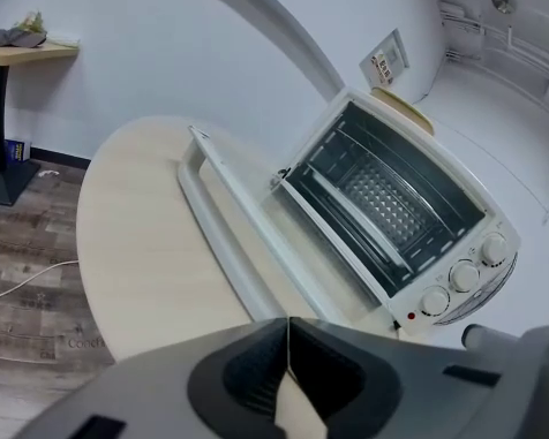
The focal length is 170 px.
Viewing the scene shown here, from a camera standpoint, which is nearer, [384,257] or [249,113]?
[384,257]

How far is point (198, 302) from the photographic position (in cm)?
10.2

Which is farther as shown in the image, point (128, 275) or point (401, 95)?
point (401, 95)

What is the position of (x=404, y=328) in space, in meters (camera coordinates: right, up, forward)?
(0.213, -0.178, 0.209)

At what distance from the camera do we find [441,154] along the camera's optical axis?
0.196 metres

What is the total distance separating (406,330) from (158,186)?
0.398 m

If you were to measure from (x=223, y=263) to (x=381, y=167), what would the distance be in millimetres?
295

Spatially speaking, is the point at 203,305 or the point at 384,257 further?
the point at 384,257

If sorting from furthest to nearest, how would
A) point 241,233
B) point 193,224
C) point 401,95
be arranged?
point 401,95 > point 241,233 > point 193,224

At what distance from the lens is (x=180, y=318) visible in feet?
0.284

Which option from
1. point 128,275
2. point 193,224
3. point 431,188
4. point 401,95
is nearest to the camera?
point 128,275

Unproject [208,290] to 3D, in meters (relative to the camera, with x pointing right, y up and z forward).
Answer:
(-0.047, -0.049, 0.112)

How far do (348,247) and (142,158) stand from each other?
0.331 metres

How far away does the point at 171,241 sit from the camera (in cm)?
12.4

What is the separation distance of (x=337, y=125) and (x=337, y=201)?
159 mm

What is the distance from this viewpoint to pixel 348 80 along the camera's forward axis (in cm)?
108.4

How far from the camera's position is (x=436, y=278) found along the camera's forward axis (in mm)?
191

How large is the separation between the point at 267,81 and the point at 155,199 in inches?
50.48

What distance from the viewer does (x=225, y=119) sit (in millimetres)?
1113

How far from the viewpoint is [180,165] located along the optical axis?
19.3 cm

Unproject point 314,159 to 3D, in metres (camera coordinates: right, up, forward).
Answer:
(0.084, 0.130, 0.360)

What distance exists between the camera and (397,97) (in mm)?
258

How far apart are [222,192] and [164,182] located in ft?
0.236
